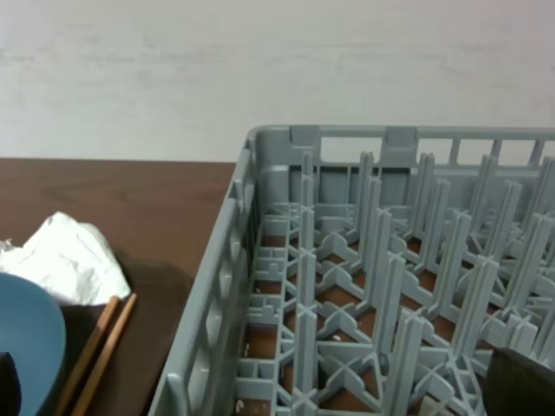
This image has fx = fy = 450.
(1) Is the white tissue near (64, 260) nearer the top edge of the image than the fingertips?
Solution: Yes.
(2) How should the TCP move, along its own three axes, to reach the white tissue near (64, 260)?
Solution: Left 16.3 centimeters, down 11.2 centimeters and forward 25.8 centimeters.
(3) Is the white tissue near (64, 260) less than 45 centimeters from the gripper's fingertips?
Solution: Yes.
